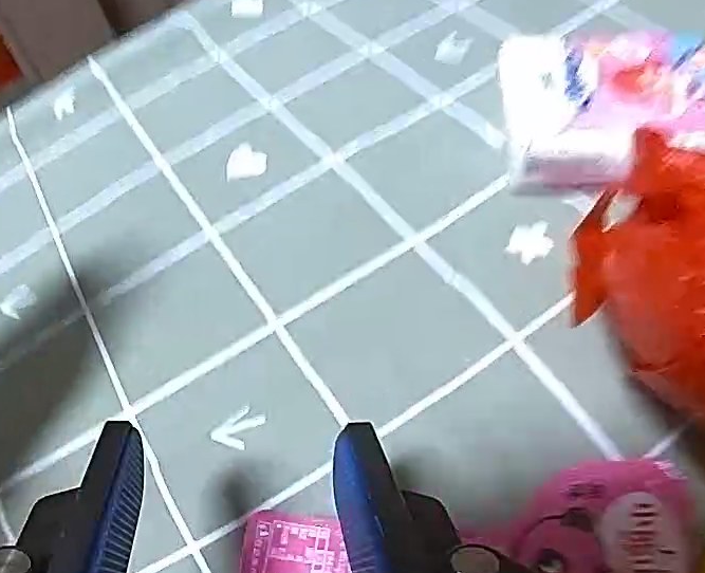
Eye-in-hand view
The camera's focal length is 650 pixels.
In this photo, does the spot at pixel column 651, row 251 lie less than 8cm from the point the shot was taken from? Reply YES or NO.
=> NO
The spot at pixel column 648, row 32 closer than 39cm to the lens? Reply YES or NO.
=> YES
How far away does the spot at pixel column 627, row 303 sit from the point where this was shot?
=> 13.8cm
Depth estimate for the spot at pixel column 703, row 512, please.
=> 13.5cm
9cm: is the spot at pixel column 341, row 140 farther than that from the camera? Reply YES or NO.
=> YES
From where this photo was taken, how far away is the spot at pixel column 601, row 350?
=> 16.5cm
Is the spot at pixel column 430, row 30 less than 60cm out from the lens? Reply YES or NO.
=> YES
